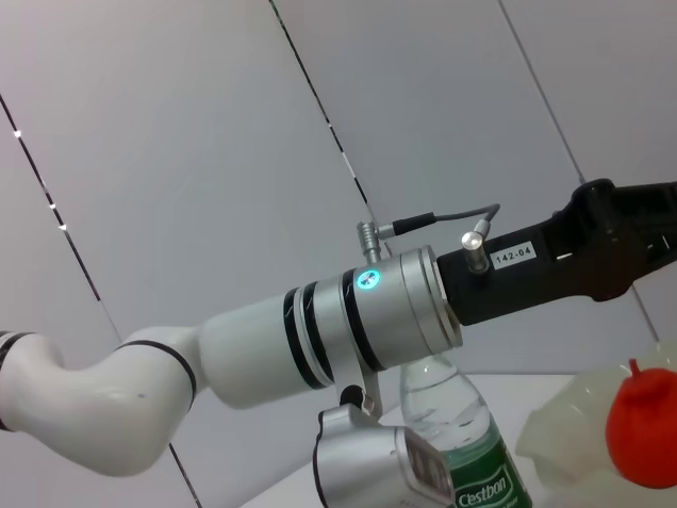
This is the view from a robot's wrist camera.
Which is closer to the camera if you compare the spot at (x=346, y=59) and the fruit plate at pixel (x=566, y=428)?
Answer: The fruit plate at pixel (x=566, y=428)
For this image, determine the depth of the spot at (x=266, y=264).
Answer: 91.4 cm
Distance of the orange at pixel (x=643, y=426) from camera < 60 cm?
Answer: Yep
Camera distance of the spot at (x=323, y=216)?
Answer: 95.3 cm
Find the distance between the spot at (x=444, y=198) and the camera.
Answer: 82.1 cm
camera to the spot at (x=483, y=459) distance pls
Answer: 43.7 cm
